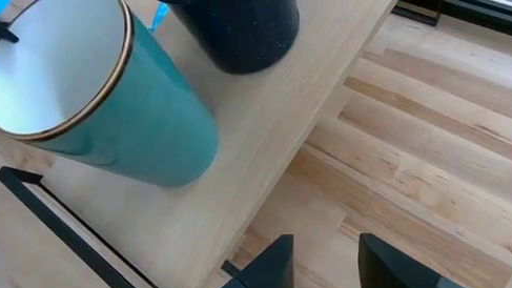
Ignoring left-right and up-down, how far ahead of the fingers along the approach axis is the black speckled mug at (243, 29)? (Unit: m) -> 0.166 metres
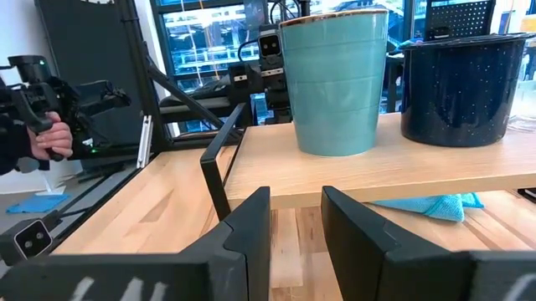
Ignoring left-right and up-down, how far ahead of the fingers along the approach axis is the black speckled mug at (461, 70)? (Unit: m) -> 0.127 metres
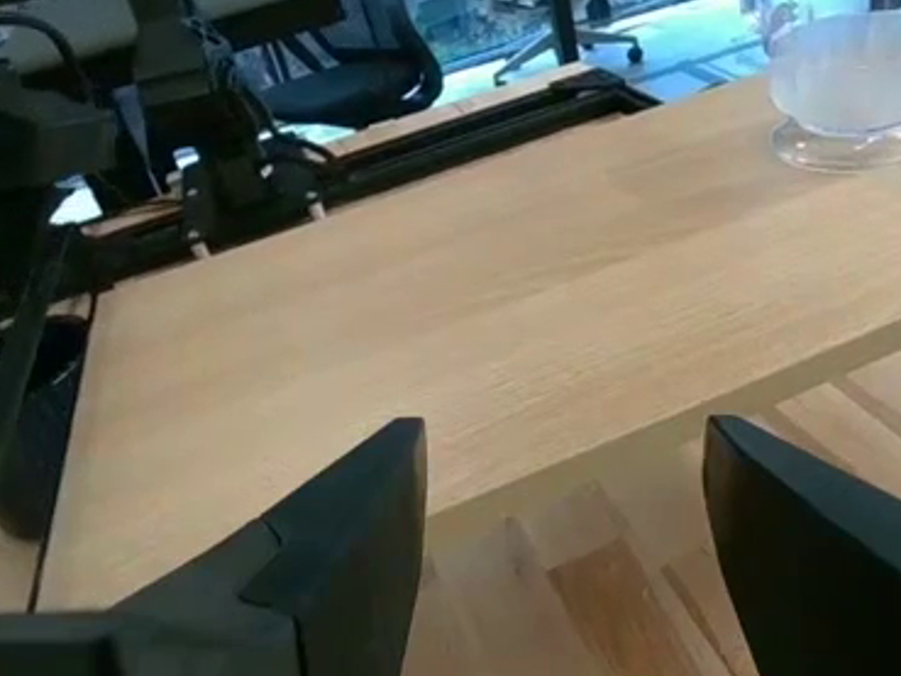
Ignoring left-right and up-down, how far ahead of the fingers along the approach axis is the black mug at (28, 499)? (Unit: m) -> 0.097 metres
